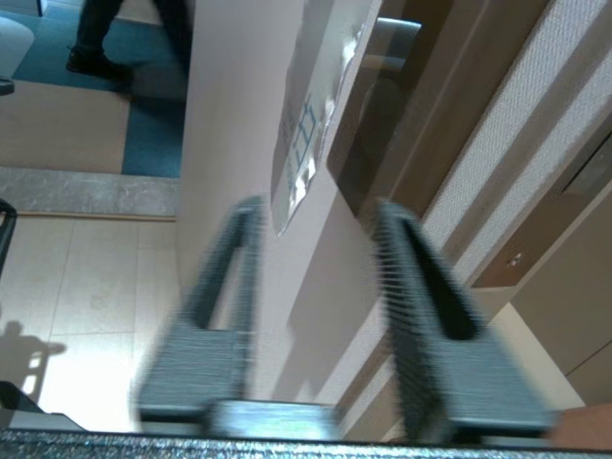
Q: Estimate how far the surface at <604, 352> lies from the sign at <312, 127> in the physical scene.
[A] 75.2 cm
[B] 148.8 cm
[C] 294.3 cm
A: A
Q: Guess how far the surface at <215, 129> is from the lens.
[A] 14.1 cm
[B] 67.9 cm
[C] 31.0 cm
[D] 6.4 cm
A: B
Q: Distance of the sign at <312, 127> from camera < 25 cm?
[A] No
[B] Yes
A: B
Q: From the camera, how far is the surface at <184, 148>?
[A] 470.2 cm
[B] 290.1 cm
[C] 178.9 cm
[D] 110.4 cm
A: D
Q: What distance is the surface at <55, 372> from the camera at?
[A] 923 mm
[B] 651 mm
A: A
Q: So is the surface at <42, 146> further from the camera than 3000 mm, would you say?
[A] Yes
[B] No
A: B
